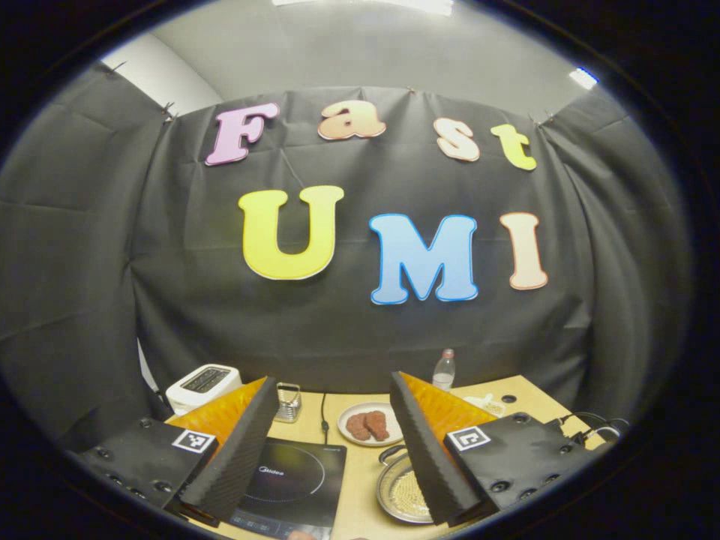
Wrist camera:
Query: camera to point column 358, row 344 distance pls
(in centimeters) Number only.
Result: 73.0
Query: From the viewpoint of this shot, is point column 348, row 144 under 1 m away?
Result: yes
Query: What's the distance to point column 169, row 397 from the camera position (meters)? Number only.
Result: 0.346
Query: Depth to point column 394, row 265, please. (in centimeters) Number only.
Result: 72.4
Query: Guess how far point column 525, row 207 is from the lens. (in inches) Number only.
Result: 30.1
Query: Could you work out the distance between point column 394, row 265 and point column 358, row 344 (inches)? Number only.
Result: 11.9
